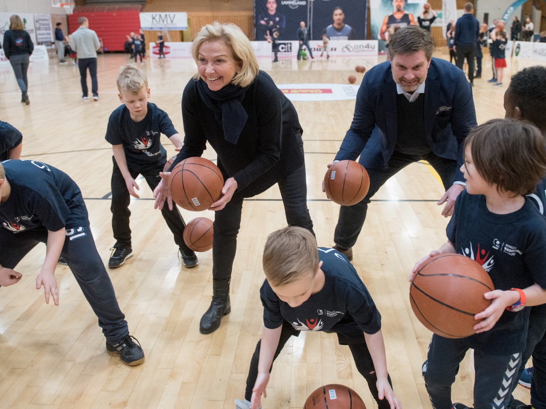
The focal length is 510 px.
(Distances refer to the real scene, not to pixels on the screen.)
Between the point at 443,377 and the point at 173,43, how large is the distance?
26.4 m

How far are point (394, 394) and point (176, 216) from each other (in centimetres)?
219

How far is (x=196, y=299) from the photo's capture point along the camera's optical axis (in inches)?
147

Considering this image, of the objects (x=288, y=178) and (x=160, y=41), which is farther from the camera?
(x=160, y=41)

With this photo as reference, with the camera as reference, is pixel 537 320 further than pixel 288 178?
No

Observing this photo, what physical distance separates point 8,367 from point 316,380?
5.86ft

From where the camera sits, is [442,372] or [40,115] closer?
[442,372]

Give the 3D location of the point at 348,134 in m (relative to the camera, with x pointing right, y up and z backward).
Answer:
(0.51, 0.48, -3.49)

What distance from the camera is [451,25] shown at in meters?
16.7

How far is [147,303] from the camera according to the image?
369 cm

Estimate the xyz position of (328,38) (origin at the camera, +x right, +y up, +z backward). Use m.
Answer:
(2.69, 8.12, -25.05)

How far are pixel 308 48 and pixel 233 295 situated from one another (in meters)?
20.3

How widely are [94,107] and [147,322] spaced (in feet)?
29.0

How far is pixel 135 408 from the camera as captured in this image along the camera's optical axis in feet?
8.69

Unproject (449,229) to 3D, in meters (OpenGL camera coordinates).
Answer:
(0.73, -0.11, -2.13)

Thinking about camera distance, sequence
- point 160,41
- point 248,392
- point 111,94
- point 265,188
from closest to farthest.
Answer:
point 248,392
point 265,188
point 111,94
point 160,41

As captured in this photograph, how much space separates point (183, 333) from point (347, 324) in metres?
1.41

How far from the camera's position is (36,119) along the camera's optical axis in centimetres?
992

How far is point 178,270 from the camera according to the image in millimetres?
4182

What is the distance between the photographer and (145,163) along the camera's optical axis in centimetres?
399

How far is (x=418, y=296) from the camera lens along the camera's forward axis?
1941 millimetres

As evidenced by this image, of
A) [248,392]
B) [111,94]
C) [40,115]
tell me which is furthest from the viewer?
[111,94]

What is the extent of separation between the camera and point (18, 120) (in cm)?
984
